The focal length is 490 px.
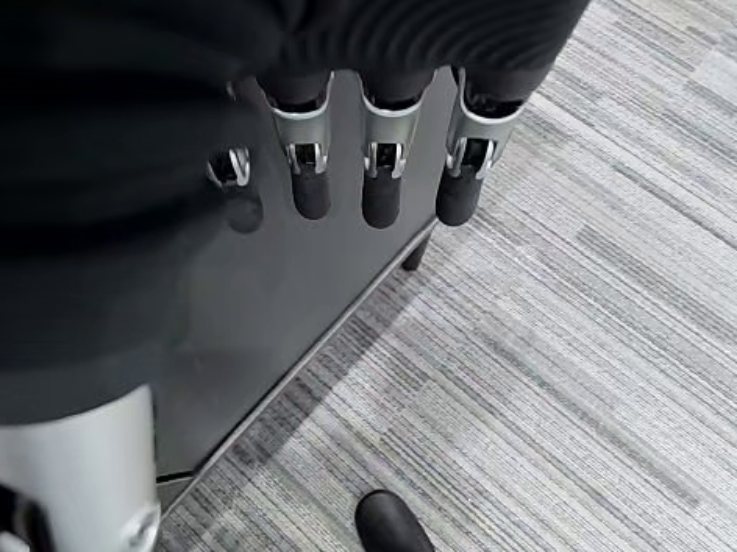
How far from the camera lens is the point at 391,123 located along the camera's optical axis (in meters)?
0.138

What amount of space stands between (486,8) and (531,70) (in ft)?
0.078

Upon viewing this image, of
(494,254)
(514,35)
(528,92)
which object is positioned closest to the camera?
(514,35)

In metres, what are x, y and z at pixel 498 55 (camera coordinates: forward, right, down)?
(0.080, 0.019, -0.033)

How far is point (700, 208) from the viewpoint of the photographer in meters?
0.738

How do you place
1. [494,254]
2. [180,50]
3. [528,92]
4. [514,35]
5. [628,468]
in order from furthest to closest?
1. [494,254]
2. [628,468]
3. [528,92]
4. [514,35]
5. [180,50]

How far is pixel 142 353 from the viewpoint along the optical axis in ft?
0.232

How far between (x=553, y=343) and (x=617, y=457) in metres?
0.157

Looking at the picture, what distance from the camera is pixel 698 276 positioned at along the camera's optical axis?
698 millimetres

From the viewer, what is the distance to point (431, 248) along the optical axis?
2.336ft

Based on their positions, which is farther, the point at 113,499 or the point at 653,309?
the point at 653,309

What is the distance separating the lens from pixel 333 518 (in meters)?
0.569

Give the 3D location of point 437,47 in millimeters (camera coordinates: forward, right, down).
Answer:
(74, 9, -32)

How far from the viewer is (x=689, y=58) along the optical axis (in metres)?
0.837

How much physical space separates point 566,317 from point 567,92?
36.6cm

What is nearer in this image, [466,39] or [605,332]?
[466,39]

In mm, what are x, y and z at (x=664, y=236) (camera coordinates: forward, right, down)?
(720, 408, -53)

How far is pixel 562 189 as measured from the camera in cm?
74.8

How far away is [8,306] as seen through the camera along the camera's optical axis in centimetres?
5.5

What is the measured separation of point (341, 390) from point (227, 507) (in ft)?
0.658

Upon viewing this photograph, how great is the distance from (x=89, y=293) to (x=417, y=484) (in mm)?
592

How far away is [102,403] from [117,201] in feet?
0.100
